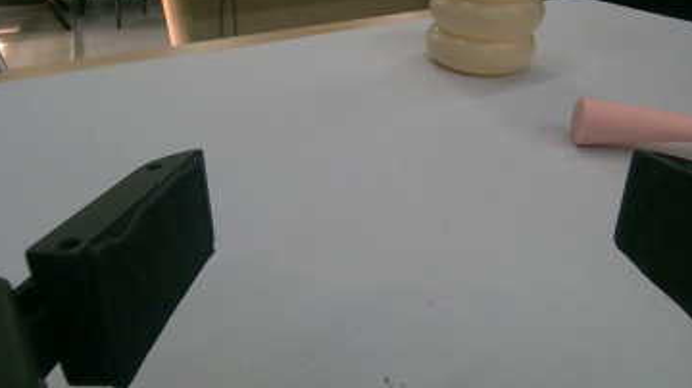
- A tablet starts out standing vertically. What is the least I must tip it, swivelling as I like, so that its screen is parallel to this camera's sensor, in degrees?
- 38 degrees.
